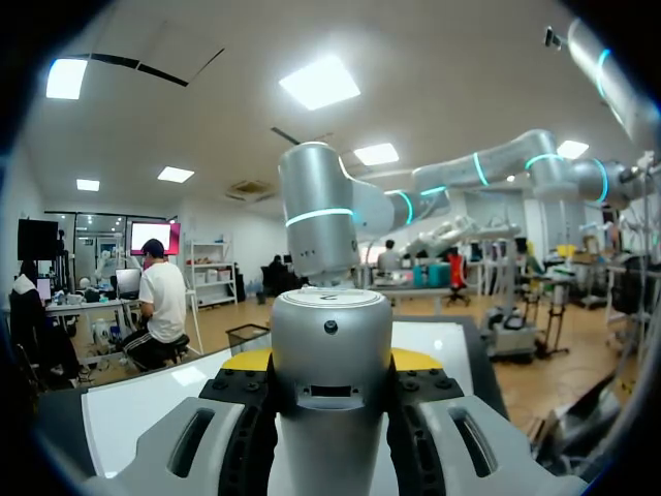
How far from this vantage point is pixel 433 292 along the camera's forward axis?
146.3cm

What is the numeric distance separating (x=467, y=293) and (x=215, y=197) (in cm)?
623.3

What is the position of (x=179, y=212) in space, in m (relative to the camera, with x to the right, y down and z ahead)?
(-3.702, -1.030, 4.136)

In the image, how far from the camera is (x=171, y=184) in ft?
10.763

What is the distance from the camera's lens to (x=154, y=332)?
112.1 cm

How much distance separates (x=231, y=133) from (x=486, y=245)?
5373mm

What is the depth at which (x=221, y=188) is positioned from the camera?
403.7 centimetres

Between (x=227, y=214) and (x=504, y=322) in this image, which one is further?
(x=227, y=214)

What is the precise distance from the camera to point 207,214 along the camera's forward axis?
454.5 centimetres

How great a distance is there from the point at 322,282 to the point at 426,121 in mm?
2822

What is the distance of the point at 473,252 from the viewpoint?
4348 millimetres

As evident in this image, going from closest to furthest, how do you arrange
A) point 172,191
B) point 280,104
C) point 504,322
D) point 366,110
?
point 504,322
point 280,104
point 366,110
point 172,191

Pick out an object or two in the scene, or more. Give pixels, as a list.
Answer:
- probe (331, 321)

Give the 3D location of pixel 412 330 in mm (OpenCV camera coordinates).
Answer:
(248, 241, 652)

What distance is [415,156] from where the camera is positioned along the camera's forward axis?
322.6 centimetres

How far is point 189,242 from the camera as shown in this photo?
158.81 inches

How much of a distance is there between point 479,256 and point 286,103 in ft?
15.786

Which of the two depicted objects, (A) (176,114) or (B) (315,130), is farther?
(B) (315,130)
